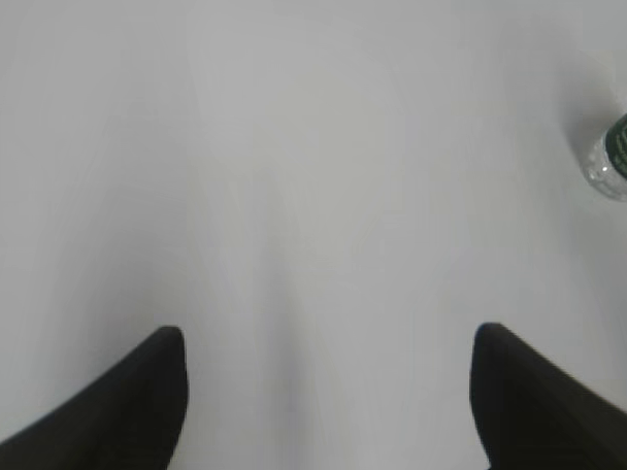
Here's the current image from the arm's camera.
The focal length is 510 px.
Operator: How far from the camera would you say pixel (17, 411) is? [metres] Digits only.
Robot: 0.306
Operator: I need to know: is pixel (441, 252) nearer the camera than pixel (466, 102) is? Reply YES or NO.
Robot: YES
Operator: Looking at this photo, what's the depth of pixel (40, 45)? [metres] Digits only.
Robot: 0.411
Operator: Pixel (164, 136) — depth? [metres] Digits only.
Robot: 0.384
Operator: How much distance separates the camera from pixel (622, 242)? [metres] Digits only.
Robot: 0.366
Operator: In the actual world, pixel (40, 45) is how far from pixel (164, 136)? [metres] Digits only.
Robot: 0.136
